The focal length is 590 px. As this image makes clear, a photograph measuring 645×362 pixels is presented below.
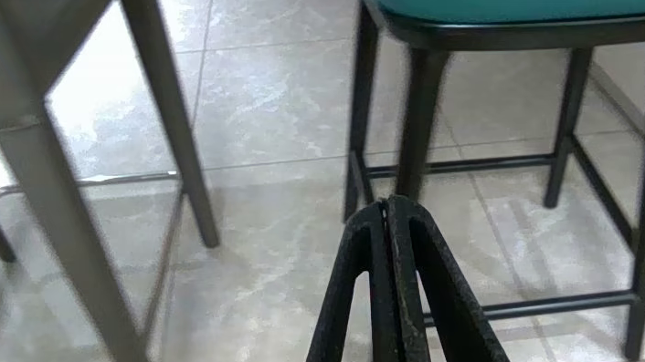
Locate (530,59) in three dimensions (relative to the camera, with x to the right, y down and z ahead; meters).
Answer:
(0.572, -0.332, 1.639)

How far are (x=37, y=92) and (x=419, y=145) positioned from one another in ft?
1.226

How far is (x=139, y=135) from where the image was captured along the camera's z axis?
1450mm

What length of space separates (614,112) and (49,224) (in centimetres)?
128.9

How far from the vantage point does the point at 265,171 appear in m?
1.299

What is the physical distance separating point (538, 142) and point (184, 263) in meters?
0.815

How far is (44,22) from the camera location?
1.697ft

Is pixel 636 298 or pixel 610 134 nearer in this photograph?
pixel 636 298

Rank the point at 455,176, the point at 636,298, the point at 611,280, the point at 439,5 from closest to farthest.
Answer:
the point at 439,5 → the point at 636,298 → the point at 611,280 → the point at 455,176

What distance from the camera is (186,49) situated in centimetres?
180.6

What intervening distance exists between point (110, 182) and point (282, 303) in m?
0.503

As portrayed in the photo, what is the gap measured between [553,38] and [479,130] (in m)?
0.859

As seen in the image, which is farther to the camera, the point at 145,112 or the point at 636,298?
the point at 145,112

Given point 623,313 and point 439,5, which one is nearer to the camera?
point 439,5

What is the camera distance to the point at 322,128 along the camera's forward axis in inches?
56.10

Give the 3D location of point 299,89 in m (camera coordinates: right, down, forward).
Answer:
(-0.060, -0.236, 1.575)

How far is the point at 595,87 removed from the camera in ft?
4.869

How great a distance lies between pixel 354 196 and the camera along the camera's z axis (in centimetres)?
108.8

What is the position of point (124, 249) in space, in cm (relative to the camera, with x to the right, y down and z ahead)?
(-37.9, 13.3, 113.1)

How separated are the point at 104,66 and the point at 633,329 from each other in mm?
1526

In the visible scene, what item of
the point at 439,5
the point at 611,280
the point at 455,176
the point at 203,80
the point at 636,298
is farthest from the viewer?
the point at 203,80

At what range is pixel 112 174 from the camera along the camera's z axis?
4.349 ft

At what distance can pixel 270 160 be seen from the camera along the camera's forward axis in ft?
4.380
